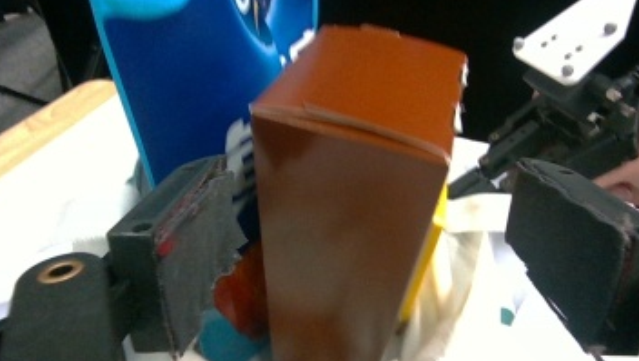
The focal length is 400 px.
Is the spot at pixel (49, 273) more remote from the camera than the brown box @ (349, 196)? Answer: nope
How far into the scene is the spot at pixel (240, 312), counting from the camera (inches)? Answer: It's roughly 7.4 inches from the lens.
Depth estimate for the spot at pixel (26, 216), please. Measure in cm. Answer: I'd say 30.9 centimetres.
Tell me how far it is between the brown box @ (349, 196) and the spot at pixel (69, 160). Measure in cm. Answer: ~33.9 centimetres
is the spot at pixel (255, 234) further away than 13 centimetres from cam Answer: yep
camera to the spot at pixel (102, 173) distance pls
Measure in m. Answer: It's 0.350 metres away.
